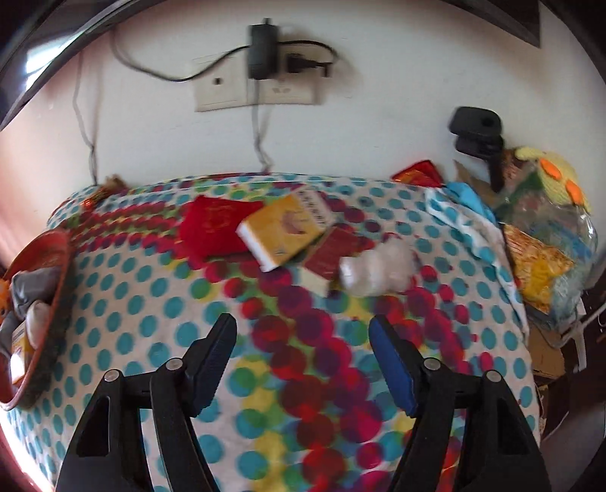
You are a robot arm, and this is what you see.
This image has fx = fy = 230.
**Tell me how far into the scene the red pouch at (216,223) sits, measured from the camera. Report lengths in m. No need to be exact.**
0.22 m.

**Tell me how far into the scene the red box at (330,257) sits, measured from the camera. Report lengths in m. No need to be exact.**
0.20 m.

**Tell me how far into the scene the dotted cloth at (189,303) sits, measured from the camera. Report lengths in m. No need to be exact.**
0.20 m.

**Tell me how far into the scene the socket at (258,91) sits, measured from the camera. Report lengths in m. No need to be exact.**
0.24 m.

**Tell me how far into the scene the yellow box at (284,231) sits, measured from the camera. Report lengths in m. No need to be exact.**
0.21 m.

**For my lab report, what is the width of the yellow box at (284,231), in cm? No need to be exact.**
5 cm.

